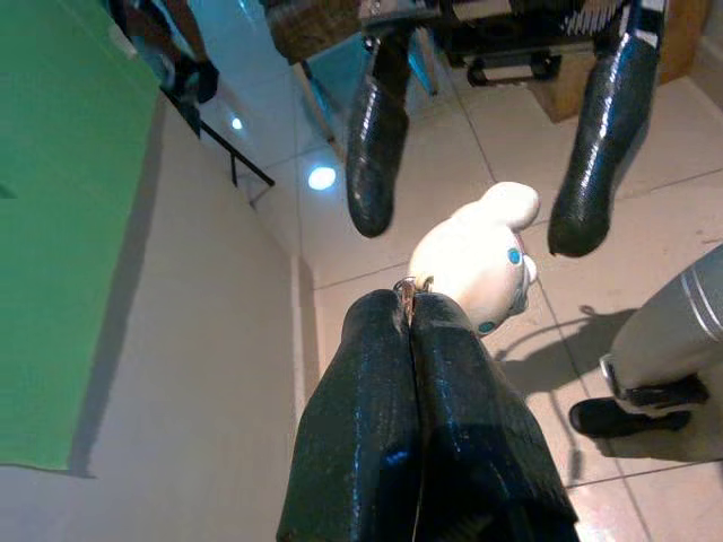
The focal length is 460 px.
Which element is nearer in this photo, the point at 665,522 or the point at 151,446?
the point at 151,446

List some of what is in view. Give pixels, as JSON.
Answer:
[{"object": "charm", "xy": [481, 250]}]

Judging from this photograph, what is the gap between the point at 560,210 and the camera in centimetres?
12.4

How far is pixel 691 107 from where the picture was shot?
102.5 centimetres

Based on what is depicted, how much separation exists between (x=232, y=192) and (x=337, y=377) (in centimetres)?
87.3

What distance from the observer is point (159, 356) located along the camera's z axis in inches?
22.05

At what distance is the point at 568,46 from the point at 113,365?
505mm

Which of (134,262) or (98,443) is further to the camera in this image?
(134,262)

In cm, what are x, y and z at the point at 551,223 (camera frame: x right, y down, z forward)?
(5.2, -1.3, 12.7)

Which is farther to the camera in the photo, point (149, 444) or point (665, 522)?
point (665, 522)

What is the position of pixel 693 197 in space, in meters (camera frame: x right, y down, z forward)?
(0.657, -0.150, 0.917)

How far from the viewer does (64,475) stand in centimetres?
39.5

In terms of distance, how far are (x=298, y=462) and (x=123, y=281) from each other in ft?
1.81

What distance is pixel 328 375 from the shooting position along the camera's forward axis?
0.07m

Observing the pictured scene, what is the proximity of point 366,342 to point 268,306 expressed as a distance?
33.02 inches

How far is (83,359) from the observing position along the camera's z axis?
44.1cm

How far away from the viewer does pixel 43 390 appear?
0.39m

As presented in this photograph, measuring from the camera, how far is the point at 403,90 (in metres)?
0.17
